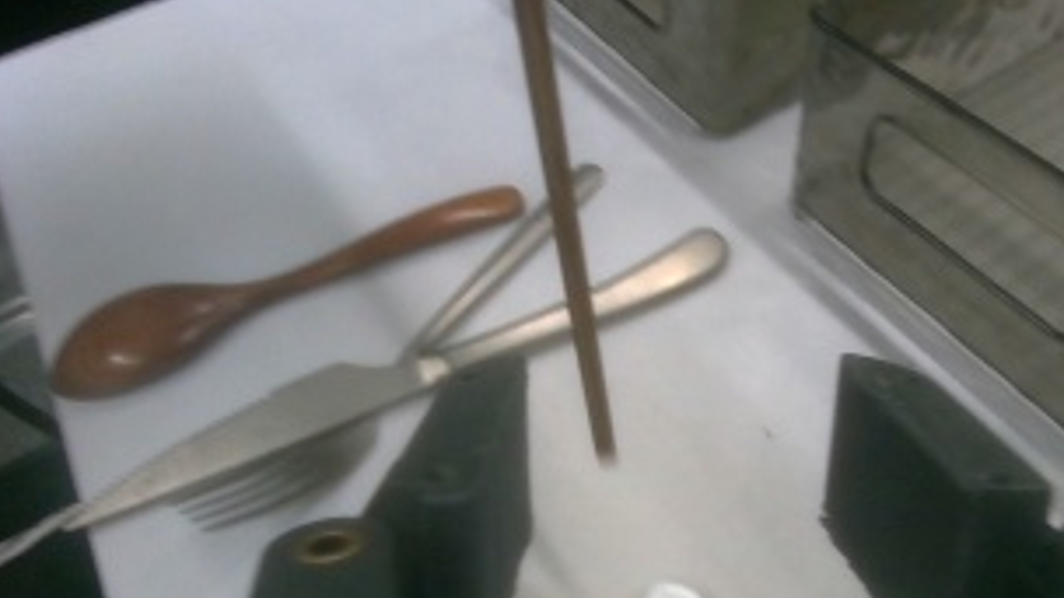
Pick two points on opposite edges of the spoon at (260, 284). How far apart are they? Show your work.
Physical size: about 16.6 cm
Edge pixels: (54, 373), (485, 188)
Size in the image = sqrt((485 - 54)^2 + (373 - 188)^2) = 469 px
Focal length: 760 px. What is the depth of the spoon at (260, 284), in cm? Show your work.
Depth = focal length * physical size / size in the image = 760 * 16.6 / 469 = 26.9 cm
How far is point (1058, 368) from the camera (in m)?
0.213
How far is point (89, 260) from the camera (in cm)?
30.6
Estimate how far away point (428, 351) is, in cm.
26.2
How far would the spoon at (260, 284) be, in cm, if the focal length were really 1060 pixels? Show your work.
Depth = focal length * physical size / size in the image = 1060 * 16.6 / 469 = 37.5 cm
